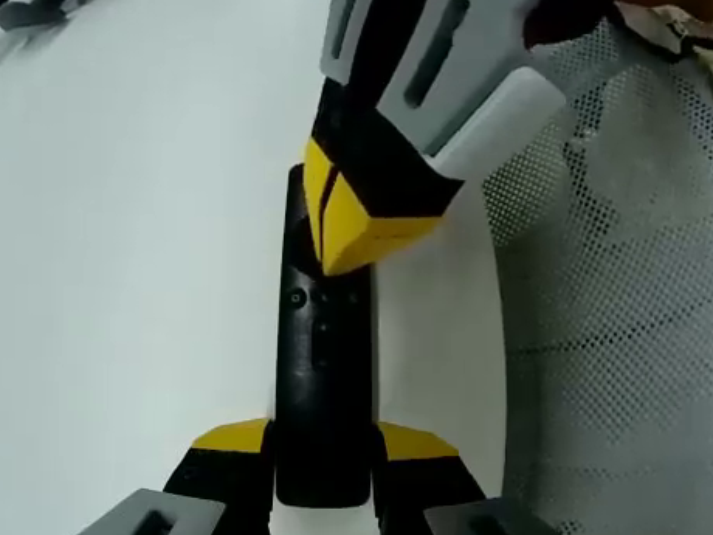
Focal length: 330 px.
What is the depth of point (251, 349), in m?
0.135
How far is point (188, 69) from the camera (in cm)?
19.4
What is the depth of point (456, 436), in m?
0.126
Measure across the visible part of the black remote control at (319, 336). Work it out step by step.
Real size ≈ 3.8 cm
Edges: (278, 335), (374, 339)
Size in the image = √((374 - 278)² + (339 - 335)²) = 96 px
